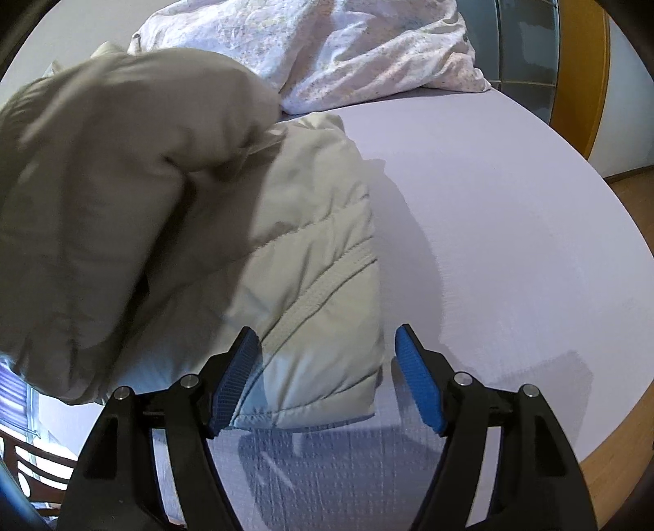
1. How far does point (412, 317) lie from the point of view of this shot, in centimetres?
15.5 cm
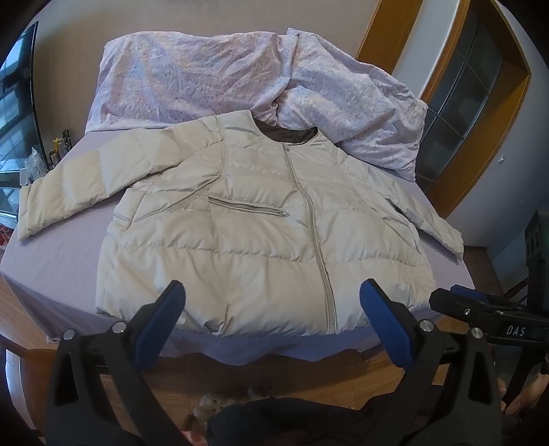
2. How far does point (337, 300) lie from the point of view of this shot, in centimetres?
24.7 cm
